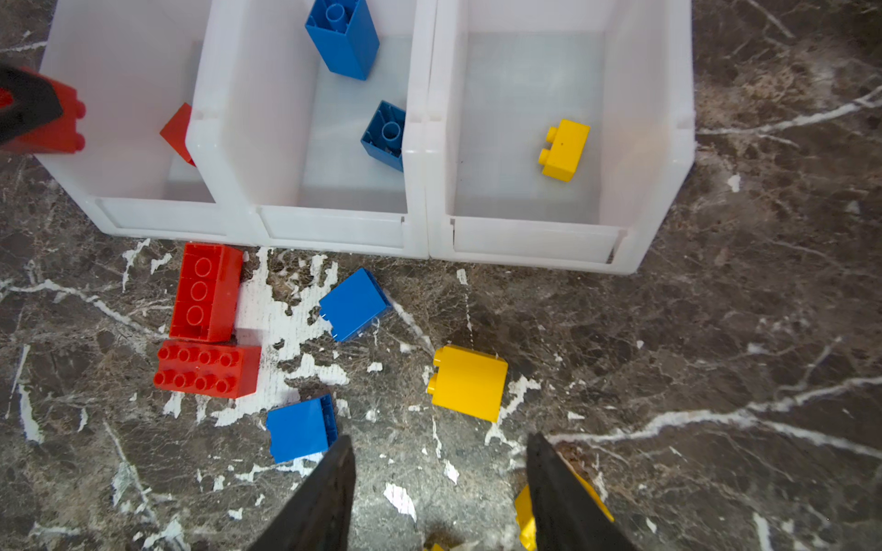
Annotating this image, I draw a line starting at the small blue lego seen at (356, 303) and ending at the gripper. Does it head right or left?
A) right
B) left
-> A
In a horizontally flipped copy of this photo, which side of the small blue lego seen at (356, 303) would the yellow lego seen at (568, 138) be on: right or left?
A) left
B) right
-> A
If the items were listed from top to bottom as they appear in the image, would the small blue lego seen at (356, 303) come after the yellow lego seen at (568, 138)?
A) no
B) yes
-> B
If a banner gradually covered the image from the bottom up, which of the small blue lego seen at (356, 303) or the yellow lego seen at (568, 138) would be hidden first?
A) the small blue lego
B) the yellow lego
-> A
